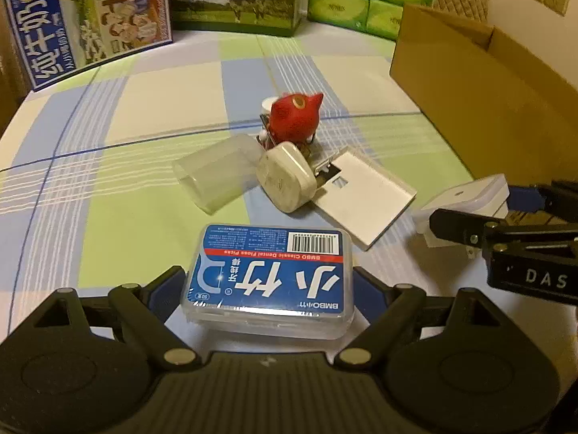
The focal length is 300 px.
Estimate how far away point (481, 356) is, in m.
0.050
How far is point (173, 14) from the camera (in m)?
0.502
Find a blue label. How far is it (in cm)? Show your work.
Location: (245, 266)
Edge pixels: (195, 265), (343, 272)
Apparent size = √((343 - 195)² + (272 - 265)²) = 148 px
Real size ≈ 7.4 cm
Depth = focal length × real size / apparent size = 300 × 7.4 / 148 = 15.0 cm
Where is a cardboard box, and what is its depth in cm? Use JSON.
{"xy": [506, 112], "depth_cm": 21.4}
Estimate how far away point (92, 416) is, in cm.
3.6
